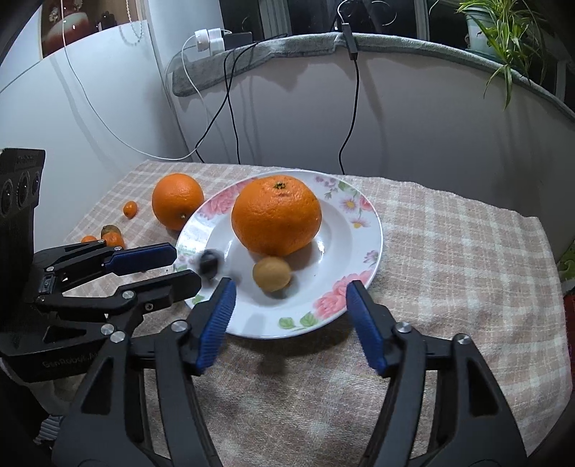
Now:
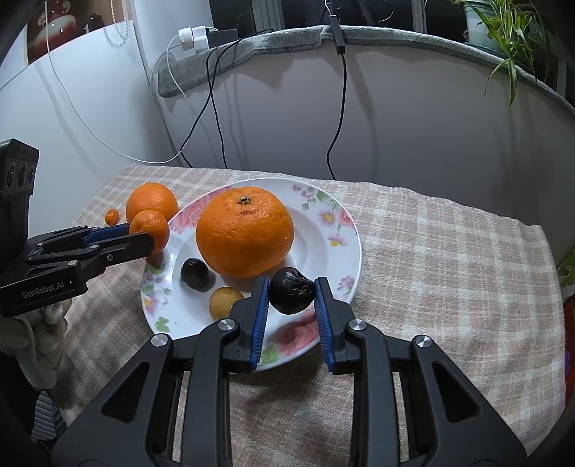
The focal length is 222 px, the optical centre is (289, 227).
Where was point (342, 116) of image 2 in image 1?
[353, 118]
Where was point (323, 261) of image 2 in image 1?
[347, 240]
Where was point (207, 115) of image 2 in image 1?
[222, 114]
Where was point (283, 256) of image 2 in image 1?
[314, 235]
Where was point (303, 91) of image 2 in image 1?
[317, 93]
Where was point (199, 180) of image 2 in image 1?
[219, 175]
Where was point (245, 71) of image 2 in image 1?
[261, 73]
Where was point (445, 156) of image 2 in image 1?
[448, 155]
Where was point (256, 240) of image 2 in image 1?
[292, 219]
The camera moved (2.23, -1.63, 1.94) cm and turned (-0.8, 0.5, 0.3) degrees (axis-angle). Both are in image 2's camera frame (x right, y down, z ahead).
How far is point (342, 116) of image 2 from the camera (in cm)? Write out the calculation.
In image 1: (353, 118)
Lens distortion: too large to triangulate
Depth by eye ~ 33.8 cm
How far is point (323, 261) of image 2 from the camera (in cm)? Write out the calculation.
In image 1: (347, 240)
Lens distortion: small
Without the rotation = (347, 240) rotated by (0.8, -0.5, -0.3) degrees = (345, 237)
Disparity in y = 237 - 261 = -24 px
Pixels from centre = 237 - 227 = 10 px
Depth = (focal length * move down - pixels from centre * move ahead) / disparity = (222 * (-1.63) - 10 * 1.94) / (-24) = (-361.86 - 19.4) / (-24) = -381.26 / (-24) = 15.9 cm
